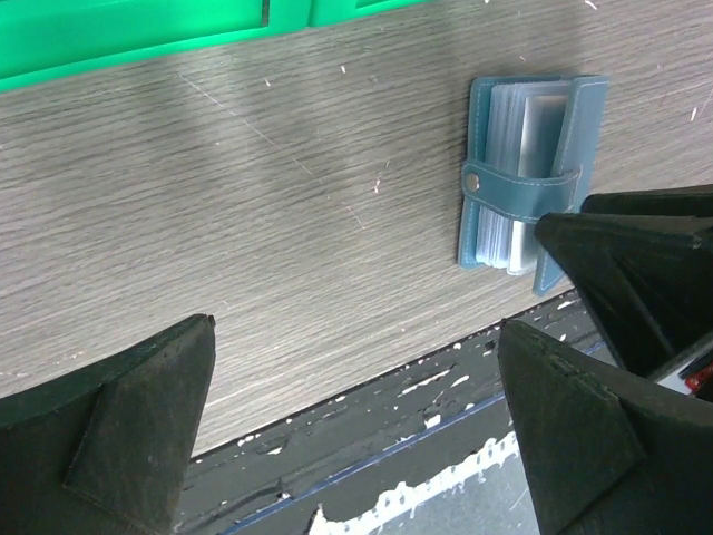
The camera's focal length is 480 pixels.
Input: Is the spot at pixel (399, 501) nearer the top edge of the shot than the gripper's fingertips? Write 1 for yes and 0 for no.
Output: 0
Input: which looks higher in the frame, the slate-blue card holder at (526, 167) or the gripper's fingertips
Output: the slate-blue card holder at (526, 167)
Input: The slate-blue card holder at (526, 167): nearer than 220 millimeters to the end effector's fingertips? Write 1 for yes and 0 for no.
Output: 1
